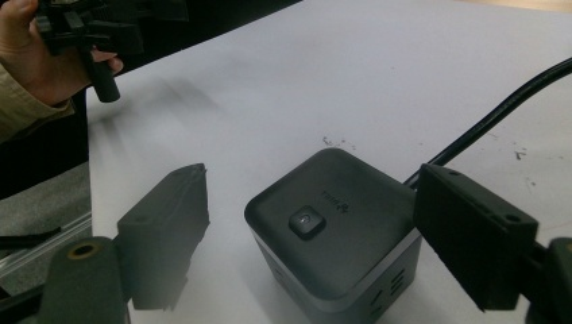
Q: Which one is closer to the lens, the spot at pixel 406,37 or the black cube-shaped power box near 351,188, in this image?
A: The black cube-shaped power box near 351,188.
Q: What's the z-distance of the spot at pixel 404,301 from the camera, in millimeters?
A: 143 millimeters.
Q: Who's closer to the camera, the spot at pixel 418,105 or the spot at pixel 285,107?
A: The spot at pixel 418,105.
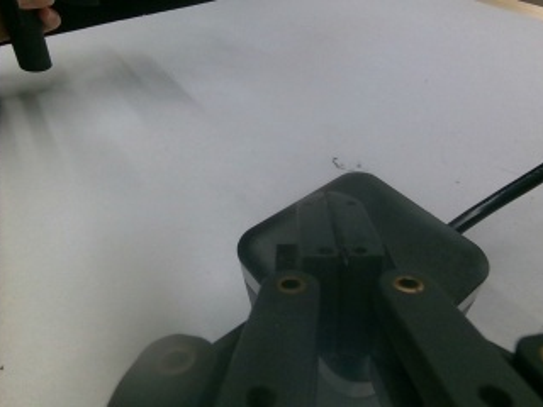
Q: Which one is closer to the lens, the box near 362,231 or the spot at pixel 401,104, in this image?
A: The box near 362,231.
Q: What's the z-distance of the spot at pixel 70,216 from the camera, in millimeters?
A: 220 millimeters.
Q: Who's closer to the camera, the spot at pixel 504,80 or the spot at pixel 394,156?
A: The spot at pixel 394,156.
